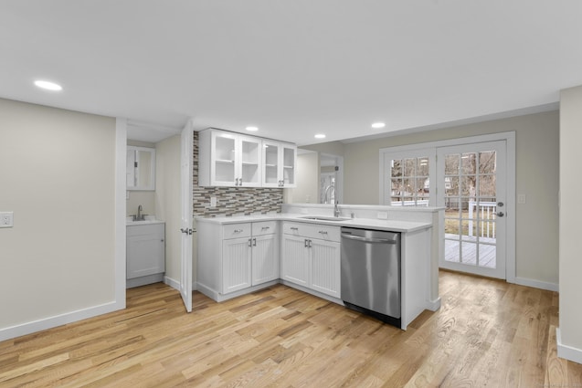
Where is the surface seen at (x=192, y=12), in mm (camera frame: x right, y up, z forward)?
(-445, 820, 1293)

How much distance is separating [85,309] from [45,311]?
1.01 ft

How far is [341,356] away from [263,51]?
86.7 inches

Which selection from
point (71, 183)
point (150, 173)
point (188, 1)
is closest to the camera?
point (188, 1)

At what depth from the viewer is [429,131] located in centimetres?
474

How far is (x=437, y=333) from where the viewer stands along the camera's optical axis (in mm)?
2521

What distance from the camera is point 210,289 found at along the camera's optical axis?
11.1 ft

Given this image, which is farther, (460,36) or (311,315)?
(311,315)

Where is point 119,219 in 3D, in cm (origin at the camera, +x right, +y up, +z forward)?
(-181, -27, 302)

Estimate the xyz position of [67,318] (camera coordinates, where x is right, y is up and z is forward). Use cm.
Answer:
(-212, -118, 272)

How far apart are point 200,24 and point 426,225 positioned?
265 cm

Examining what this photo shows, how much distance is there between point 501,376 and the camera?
1937mm

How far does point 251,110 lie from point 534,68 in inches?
86.4

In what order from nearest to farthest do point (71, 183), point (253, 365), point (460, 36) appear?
point (460, 36)
point (253, 365)
point (71, 183)

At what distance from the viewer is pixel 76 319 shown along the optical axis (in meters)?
2.77

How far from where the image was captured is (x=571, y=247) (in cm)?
216

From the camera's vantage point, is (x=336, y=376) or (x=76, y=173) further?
(x=76, y=173)

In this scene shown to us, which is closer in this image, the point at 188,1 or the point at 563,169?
the point at 188,1

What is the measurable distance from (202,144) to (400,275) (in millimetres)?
2758

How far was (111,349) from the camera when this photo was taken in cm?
229

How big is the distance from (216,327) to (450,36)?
2815 mm

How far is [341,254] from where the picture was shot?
3058 millimetres

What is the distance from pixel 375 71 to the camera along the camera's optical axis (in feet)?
6.30
